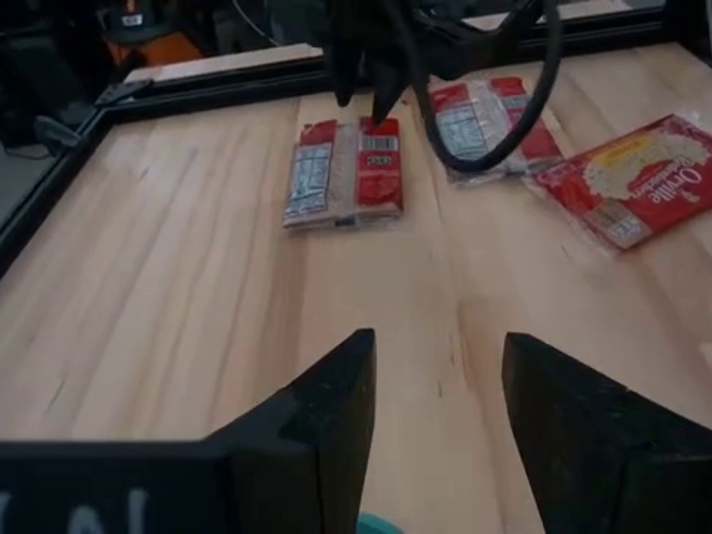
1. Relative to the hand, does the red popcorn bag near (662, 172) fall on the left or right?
Right.
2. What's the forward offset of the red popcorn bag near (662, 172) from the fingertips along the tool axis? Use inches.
11.7 in.
